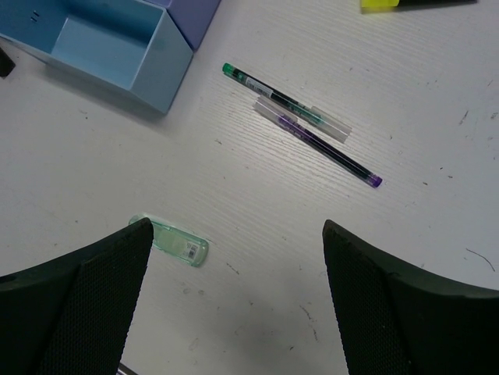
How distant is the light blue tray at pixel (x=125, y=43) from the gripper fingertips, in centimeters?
28.2 centimetres

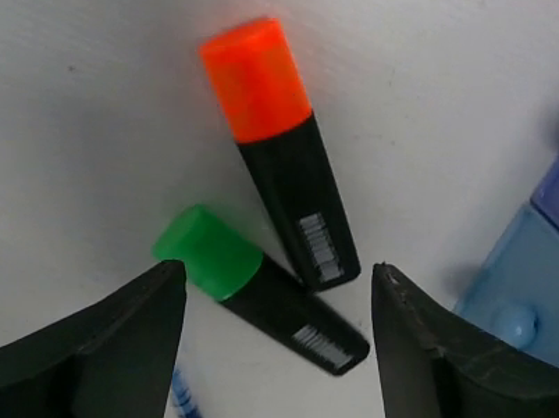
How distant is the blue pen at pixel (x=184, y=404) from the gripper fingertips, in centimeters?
12.9 centimetres

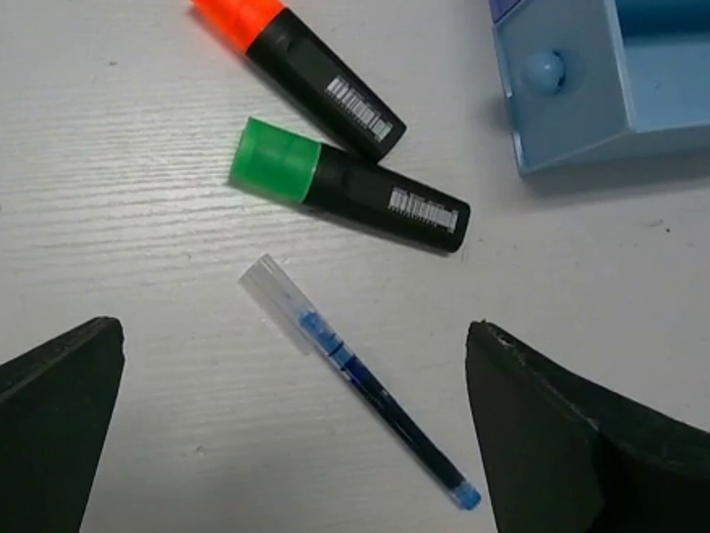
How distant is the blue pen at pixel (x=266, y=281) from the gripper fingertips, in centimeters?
11.9 centimetres

